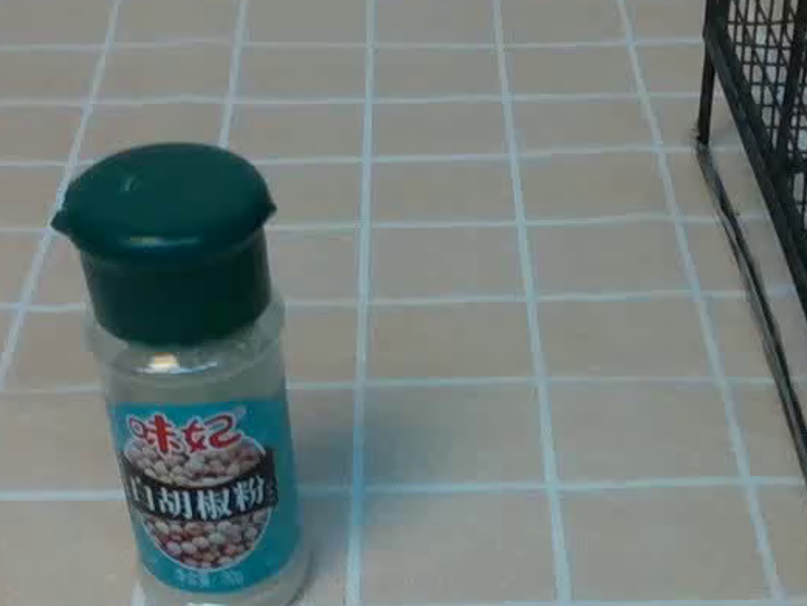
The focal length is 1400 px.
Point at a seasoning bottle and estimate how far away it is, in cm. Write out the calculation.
Position in the image: (166, 211)
Edge pixels: (109, 408), (283, 364)
Apparent size = √((283 − 109)² + (408 − 364)²) = 179 px
Real size ≈ 3.4 cm
Distance = focal length × real size ÷ apparent size = 1400 × 3.4 ÷ 179 = 26.6 cm
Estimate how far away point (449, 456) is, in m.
0.348
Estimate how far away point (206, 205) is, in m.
0.251
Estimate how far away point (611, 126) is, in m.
0.470
